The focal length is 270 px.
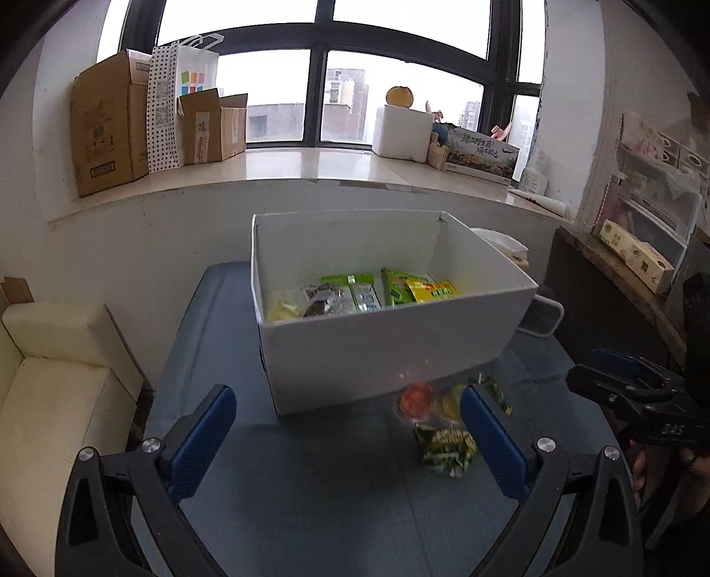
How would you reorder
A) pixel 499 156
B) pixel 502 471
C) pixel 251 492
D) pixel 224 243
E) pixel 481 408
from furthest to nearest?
1. pixel 499 156
2. pixel 224 243
3. pixel 251 492
4. pixel 481 408
5. pixel 502 471

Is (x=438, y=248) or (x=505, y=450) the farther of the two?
(x=438, y=248)

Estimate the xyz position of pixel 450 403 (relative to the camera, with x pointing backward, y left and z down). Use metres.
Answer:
(-0.245, -0.099, 0.095)

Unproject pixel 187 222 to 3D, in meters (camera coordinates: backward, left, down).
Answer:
(-0.441, 0.313, -0.163)

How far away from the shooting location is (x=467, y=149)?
69.9cm

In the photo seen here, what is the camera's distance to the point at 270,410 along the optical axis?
0.24 meters

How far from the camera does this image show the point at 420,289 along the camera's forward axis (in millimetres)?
362

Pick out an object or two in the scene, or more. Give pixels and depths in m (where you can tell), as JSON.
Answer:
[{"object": "white box", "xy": [385, 351], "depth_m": 0.222}, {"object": "blue table", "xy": [310, 488], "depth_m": 0.189}, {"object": "orange-red packet", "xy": [415, 397], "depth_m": 0.240}, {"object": "wooden shelf", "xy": [621, 266]}, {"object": "cream sofa", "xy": [53, 391]}]

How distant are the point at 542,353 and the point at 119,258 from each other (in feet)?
2.75

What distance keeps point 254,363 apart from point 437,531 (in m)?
0.25

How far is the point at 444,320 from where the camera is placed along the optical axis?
22.1 centimetres

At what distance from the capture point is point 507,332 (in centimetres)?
28.4

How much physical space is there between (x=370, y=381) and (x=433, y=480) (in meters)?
0.11

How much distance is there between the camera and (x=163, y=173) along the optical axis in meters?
0.53

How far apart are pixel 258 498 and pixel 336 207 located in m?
0.46

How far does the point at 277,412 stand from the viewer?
0.24m

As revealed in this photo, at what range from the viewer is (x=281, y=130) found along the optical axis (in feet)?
2.71

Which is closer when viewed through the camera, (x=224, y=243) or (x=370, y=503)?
(x=370, y=503)
